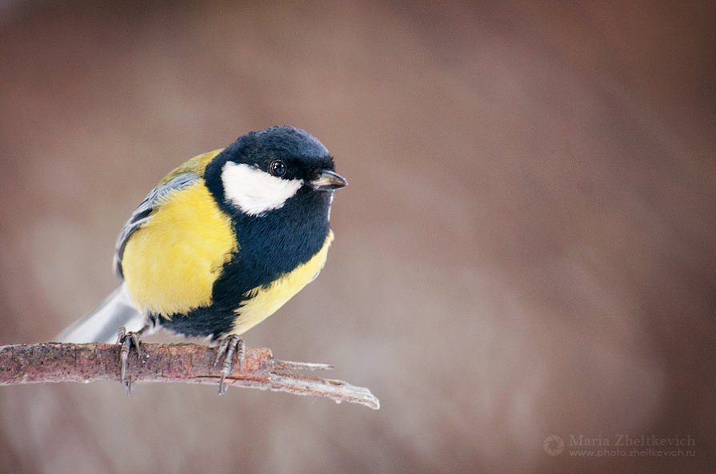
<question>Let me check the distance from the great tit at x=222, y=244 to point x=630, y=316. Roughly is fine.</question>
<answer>23 centimetres</answer>
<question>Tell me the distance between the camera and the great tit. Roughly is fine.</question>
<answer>32 centimetres</answer>
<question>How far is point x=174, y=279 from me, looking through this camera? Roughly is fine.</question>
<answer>33 centimetres</answer>
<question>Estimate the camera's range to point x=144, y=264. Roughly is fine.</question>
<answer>33 centimetres</answer>
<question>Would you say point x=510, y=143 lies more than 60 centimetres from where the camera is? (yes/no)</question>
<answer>no</answer>
